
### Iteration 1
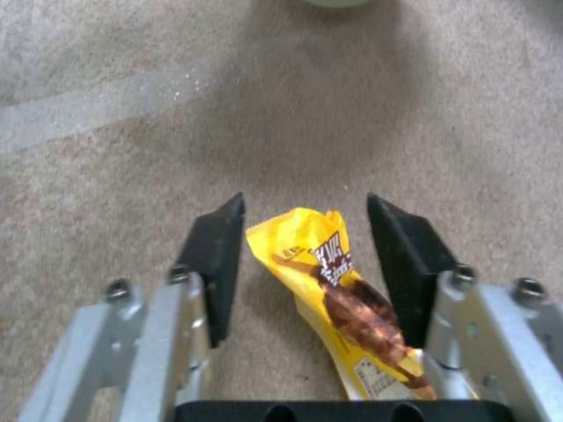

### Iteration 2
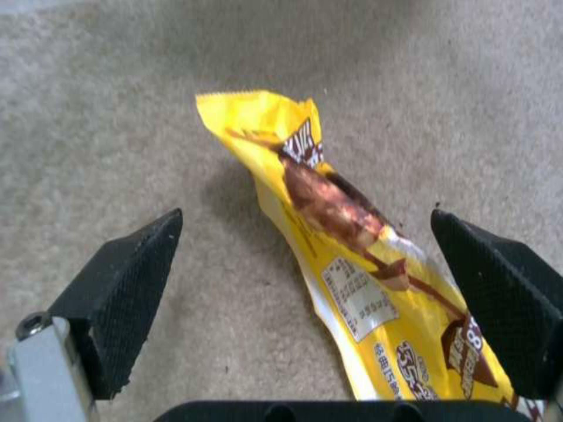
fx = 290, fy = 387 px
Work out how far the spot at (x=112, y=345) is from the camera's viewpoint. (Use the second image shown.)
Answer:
Estimated at 7.3 cm.
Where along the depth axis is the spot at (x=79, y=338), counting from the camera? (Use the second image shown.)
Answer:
Maybe 6.7 cm.
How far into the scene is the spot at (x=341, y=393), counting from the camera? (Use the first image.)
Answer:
Maybe 17.5 cm.
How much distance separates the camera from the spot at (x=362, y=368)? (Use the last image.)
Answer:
Its depth is about 14.2 cm.
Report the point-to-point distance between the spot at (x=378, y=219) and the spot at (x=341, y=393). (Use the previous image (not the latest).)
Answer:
10.1 cm
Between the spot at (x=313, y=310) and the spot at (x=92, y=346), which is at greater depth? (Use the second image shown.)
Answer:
The farther one is the spot at (x=313, y=310).
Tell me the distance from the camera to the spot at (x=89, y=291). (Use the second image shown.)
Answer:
That's 7.3 cm.
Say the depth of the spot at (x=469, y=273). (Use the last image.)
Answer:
About 9.8 cm from the camera.
